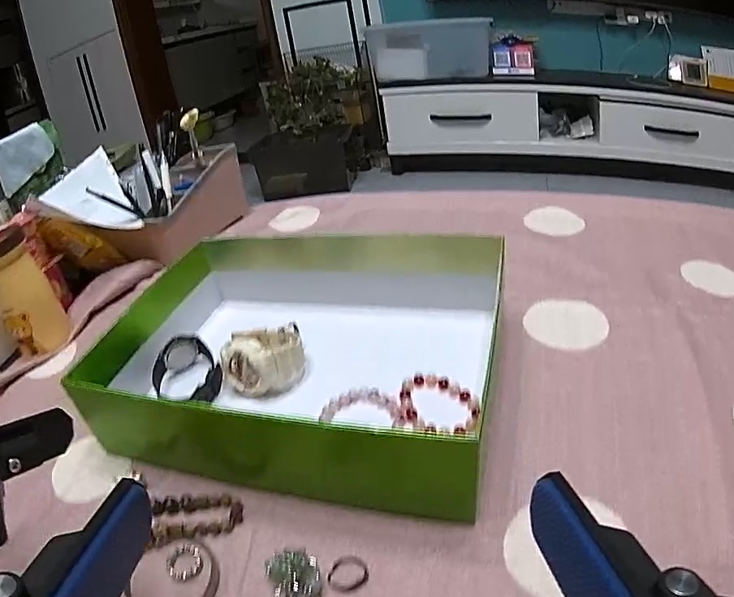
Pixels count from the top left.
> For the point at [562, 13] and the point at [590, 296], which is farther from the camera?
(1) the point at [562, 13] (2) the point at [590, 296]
1
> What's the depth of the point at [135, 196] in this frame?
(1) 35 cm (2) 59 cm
2
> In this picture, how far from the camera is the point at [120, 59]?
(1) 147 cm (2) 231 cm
2
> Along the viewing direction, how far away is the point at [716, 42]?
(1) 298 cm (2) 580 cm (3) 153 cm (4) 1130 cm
3
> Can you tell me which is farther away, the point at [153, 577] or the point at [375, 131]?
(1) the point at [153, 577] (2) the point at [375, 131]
2
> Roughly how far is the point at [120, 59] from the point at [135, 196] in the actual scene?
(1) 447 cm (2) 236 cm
2
